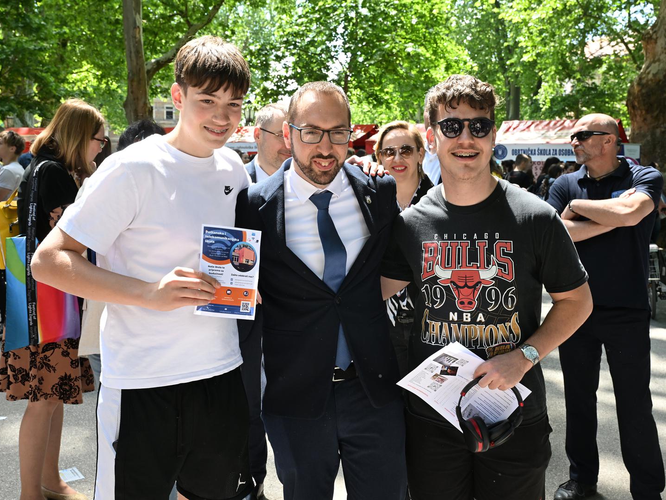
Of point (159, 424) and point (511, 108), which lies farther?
point (511, 108)

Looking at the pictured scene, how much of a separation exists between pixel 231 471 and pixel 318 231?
1.02 m

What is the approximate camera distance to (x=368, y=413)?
8.29ft

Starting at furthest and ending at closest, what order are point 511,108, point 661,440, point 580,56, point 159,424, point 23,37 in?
point 511,108 > point 580,56 > point 23,37 > point 661,440 > point 159,424

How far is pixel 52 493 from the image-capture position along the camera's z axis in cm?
363

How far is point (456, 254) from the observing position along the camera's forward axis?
2.41 m

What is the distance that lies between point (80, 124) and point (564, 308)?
290 centimetres

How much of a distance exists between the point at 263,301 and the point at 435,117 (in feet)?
3.37

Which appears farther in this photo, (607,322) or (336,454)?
(607,322)

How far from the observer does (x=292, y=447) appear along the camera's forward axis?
2537 mm

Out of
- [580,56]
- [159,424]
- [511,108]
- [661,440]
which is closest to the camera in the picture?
[159,424]

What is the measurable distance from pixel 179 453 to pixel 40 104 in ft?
66.1

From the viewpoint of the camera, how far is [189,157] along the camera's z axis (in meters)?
2.33

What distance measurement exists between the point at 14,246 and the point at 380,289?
7.06ft

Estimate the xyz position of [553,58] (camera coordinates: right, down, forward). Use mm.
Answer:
(8345, -7257, 23403)

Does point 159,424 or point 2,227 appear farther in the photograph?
point 2,227

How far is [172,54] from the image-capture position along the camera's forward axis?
16926 mm

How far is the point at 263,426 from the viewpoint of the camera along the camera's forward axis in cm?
373

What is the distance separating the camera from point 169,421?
2308mm

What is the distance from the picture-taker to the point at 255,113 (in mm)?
24400

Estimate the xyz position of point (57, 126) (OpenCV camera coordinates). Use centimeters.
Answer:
(-164, -74, 371)

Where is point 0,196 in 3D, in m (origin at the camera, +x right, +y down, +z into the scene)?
(-4.38, -0.70, 8.21)

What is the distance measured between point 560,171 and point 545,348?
1139cm
